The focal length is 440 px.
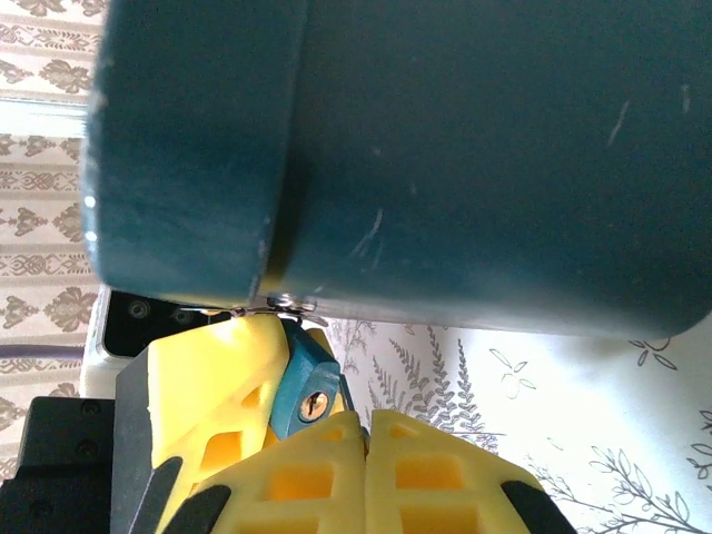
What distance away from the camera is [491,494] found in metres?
0.060

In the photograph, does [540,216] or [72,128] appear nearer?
[540,216]

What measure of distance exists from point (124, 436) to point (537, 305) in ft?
0.364

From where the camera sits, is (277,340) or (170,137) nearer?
(170,137)

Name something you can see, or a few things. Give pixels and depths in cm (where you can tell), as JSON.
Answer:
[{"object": "thin bright wire ring", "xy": [292, 300]}, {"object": "padlock", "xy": [308, 389], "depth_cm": 10.1}]

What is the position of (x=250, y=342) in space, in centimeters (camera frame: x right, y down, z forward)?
(-2.7, 1.9, 10.7)

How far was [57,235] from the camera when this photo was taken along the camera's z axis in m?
0.668

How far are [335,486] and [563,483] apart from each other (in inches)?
3.11

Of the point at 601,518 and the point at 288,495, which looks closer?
the point at 288,495

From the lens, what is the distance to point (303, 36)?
0.149 feet

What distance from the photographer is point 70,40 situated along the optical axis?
603 mm

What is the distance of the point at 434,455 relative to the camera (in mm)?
71

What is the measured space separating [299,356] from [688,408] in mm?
80

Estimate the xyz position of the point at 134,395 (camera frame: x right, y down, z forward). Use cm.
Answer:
(-6.2, 3.5, 11.8)

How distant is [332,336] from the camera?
13.16 inches

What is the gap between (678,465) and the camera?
85 mm

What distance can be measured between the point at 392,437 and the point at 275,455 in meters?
0.021

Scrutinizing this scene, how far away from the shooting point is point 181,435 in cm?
9.6
